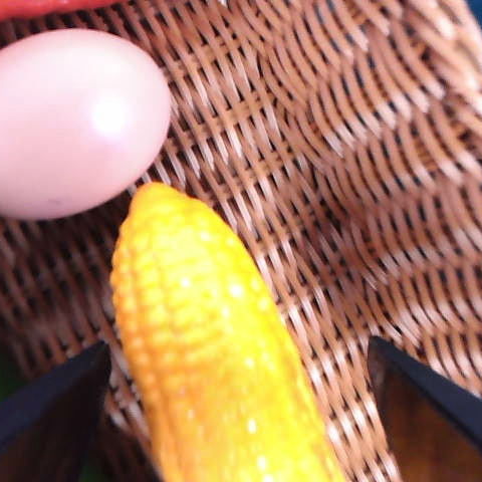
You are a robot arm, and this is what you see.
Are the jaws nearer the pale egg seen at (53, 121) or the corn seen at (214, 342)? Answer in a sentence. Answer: Of the pale egg seen at (53, 121) and the corn seen at (214, 342), the manipulator's fingertips sit nearer to the corn.
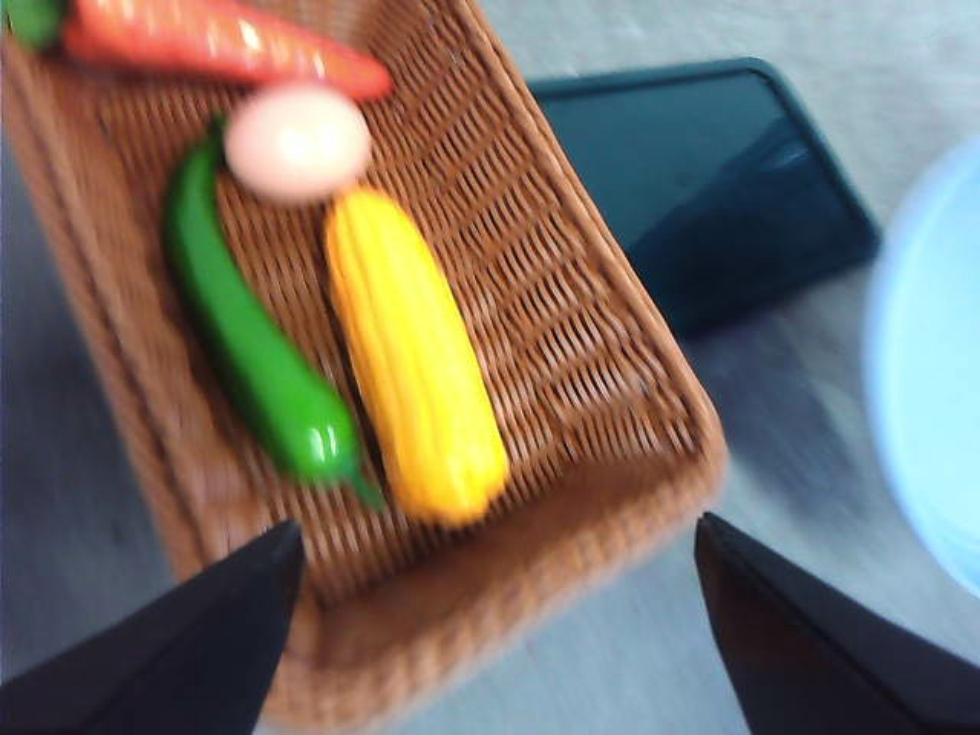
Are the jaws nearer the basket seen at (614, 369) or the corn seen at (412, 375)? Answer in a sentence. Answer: Of the basket seen at (614, 369) and the corn seen at (412, 375), the manipulator's fingertips sit nearer to the corn.
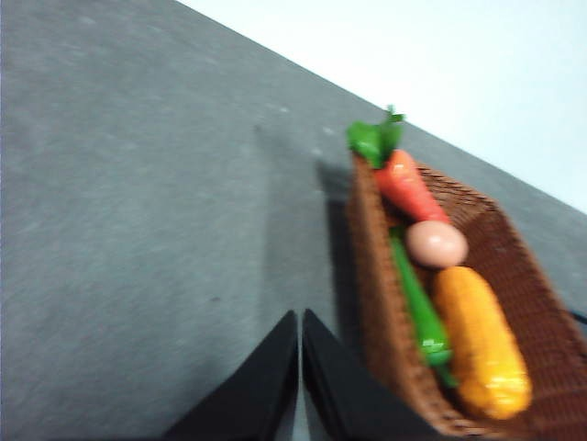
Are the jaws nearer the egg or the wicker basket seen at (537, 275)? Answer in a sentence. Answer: Of the egg and the wicker basket, the manipulator's fingertips sit nearer to the egg.
